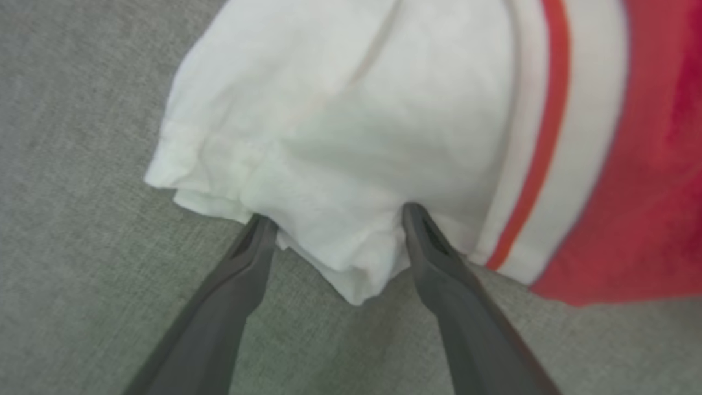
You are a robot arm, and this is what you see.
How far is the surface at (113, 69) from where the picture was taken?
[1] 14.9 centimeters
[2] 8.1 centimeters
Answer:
[2] 8.1 centimeters
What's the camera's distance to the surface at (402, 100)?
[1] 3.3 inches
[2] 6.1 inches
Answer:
[1] 3.3 inches
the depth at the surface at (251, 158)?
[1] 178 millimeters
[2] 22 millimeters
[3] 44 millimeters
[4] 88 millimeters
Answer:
[4] 88 millimeters
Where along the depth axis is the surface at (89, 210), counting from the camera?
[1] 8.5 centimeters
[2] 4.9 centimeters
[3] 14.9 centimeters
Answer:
[1] 8.5 centimeters
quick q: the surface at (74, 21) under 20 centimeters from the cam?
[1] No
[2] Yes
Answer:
[2] Yes
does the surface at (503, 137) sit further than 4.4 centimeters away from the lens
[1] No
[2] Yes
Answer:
[2] Yes
